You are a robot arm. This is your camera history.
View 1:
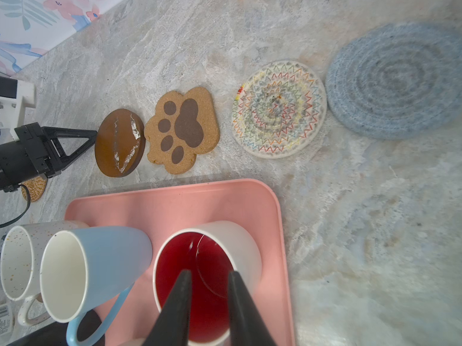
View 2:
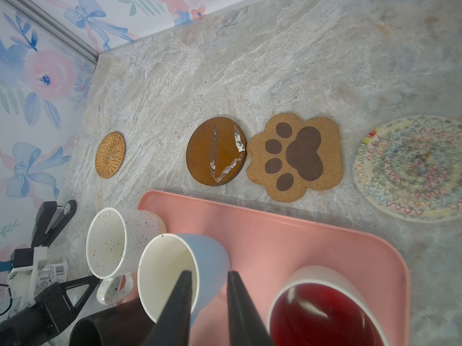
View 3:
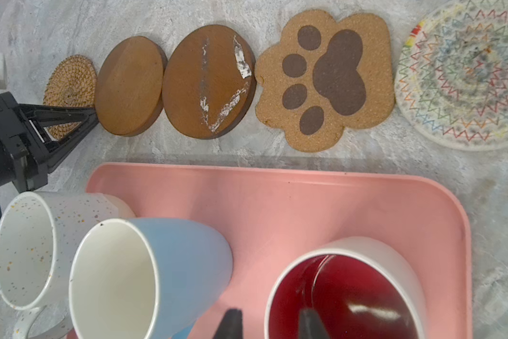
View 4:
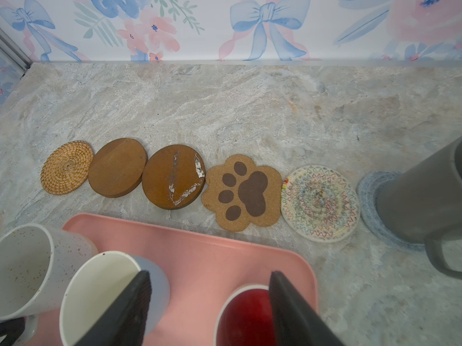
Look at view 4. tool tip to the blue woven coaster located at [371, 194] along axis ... 7.1 inches
